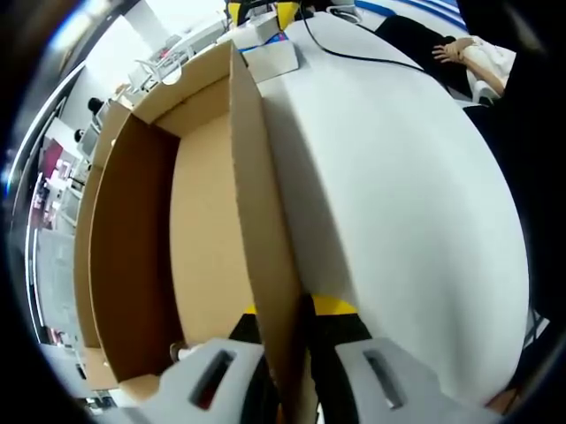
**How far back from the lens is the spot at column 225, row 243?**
15.2 centimetres

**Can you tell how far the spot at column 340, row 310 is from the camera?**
9.1 centimetres

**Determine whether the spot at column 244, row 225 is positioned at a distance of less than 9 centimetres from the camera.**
Yes

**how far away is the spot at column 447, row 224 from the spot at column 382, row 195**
6.2 centimetres

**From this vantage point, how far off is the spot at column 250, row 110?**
12.1 centimetres

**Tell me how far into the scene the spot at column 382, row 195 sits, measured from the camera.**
13.4 centimetres

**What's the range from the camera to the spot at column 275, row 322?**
6.8 centimetres

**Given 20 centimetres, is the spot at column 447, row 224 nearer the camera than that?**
Yes

